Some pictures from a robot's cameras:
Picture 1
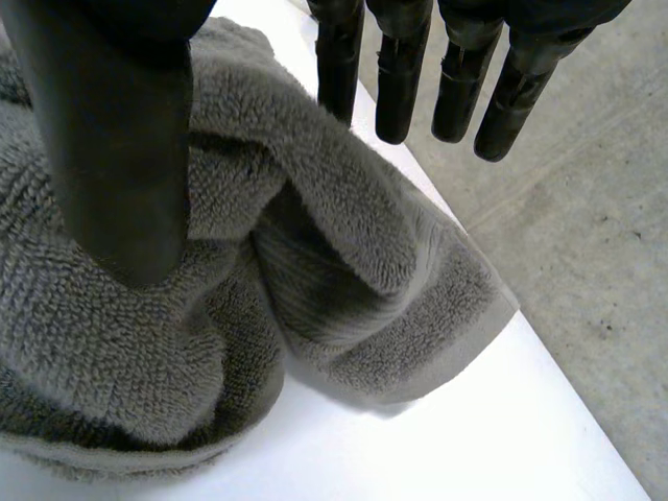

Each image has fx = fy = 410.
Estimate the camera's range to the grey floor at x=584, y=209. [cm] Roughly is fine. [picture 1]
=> Approximately 53 cm.
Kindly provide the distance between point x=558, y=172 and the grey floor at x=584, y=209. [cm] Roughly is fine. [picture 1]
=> Approximately 6 cm.
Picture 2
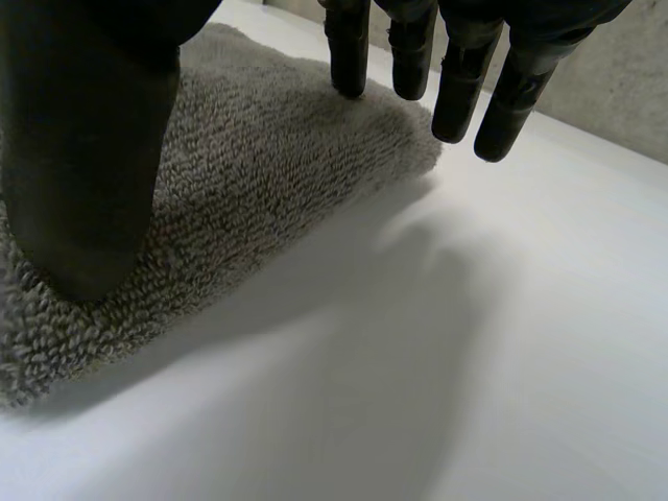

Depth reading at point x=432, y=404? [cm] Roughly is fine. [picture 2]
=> Approximately 23 cm.
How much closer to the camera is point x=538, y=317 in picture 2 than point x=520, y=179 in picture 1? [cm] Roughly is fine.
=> 30 cm.
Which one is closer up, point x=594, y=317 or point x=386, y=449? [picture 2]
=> Point x=386, y=449.
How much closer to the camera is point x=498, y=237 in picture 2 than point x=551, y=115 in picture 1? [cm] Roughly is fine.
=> 22 cm.
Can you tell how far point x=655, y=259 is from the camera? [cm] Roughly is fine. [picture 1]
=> Approximately 48 cm.
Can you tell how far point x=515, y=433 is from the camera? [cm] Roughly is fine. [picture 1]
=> Approximately 41 cm.
